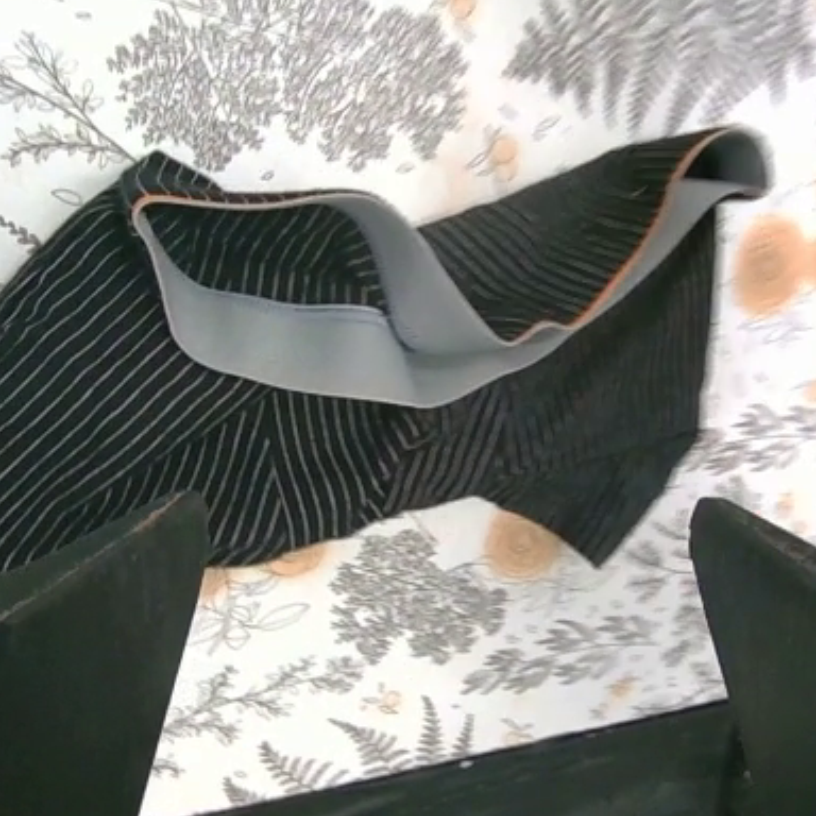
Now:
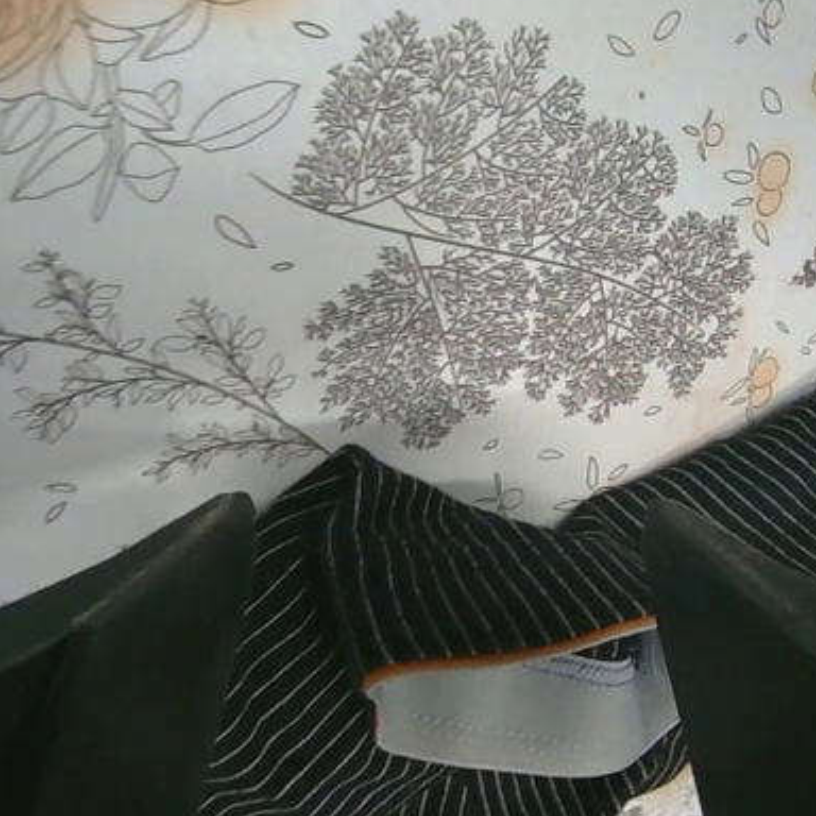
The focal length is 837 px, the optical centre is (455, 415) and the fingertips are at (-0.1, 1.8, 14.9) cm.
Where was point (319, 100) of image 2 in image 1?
out of view
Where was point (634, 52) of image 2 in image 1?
out of view
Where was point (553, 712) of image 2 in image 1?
[321, 341]
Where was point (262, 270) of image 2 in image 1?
[69, 17]
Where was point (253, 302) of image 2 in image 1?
[66, 39]
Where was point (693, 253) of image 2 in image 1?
[406, 41]
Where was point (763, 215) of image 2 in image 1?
[460, 17]
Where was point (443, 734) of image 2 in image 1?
[224, 344]
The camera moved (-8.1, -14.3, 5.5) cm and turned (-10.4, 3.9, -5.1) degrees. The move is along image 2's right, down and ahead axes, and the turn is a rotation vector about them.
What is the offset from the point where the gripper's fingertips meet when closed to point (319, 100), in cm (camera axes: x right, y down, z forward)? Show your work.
Match in image 1: out of view, so can't triangulate
Depth ≈ 14.7 cm
Right of the camera = (x - centre x) × depth / focal length = (319 - 455) × 14.7 / 837 = -2.4 cm
Down from the camera = (y - centre y) × depth / focal length = (100 - 415) × 14.7 / 837 = -5.5 cm
Offset = (right, down, depth) - fingertips = (-2.4, -5.5, 14.7) - (-0.1, 1.8, 14.9) = (-2.3, -7.3, -0.2) cm
Would the fingertips close on that exact spot? no
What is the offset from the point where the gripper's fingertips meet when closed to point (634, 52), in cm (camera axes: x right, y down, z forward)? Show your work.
Match in image 1: out of view, so can't triangulate
Depth ≈ 17.2 cm
Right of the camera = (x - centre x) × depth / focal length = (634 - 455) × 17.2 / 837 = 3.7 cm
Down from the camera = (y - centre y) × depth / focal length = (52 - 415) × 17.2 / 837 = -7.5 cm
Offset = (right, down, depth) - fingertips = (3.7, -7.5, 17.2) - (-0.1, 1.8, 14.9) = (3.8, -9.3, 2.3) cm
Would the fingertips close on that exact spot? no
